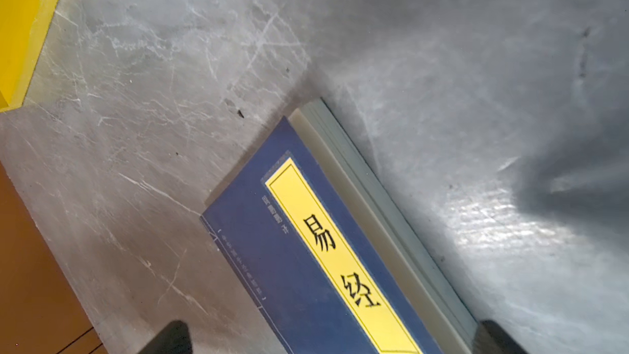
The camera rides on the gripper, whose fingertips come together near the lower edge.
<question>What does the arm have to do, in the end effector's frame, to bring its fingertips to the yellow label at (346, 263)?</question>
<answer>right 0.9 centimetres, down 2.2 centimetres, forward 4.7 centimetres</answer>
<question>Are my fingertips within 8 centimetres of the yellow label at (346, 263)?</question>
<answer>yes</answer>
